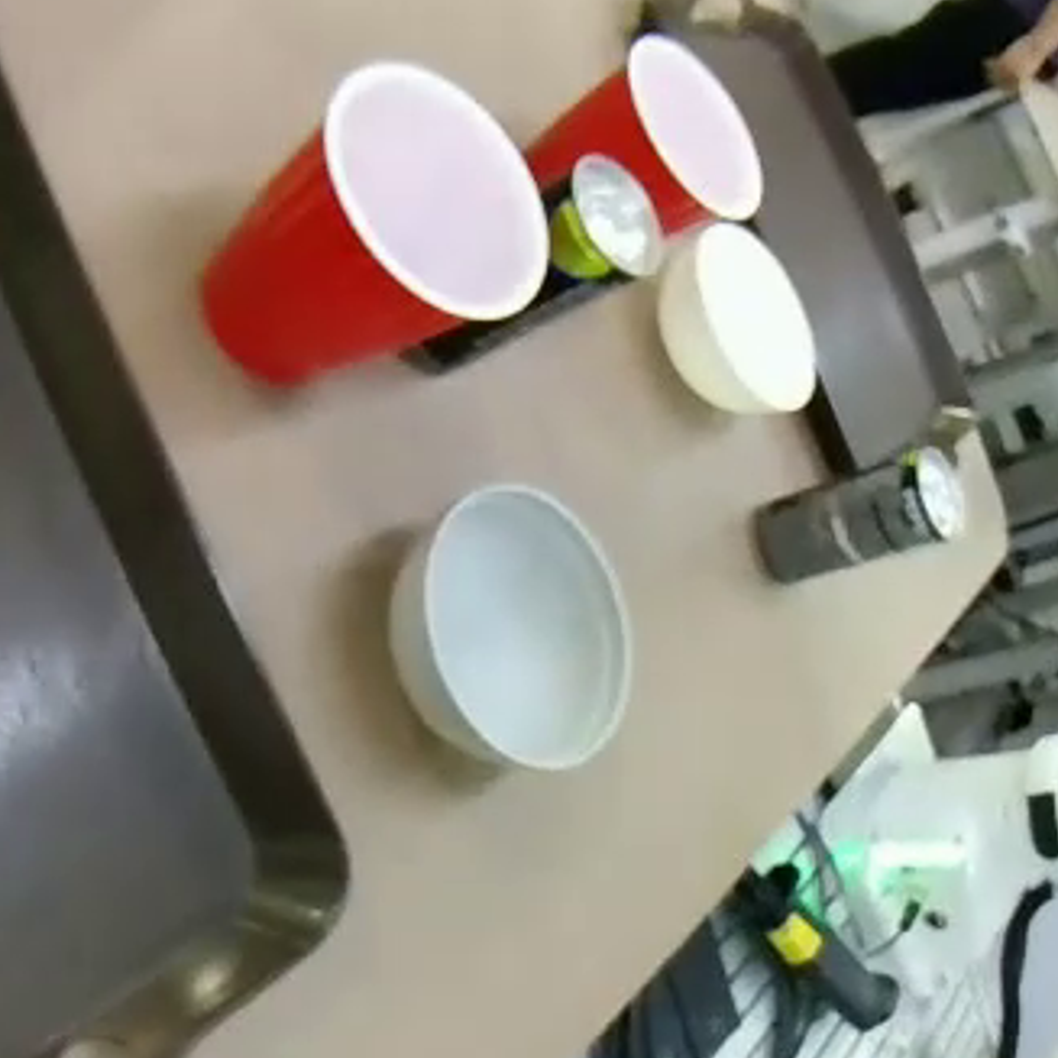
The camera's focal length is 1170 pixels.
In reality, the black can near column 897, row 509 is 0.04 m wide.
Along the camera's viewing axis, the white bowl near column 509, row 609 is 0.49 m out.
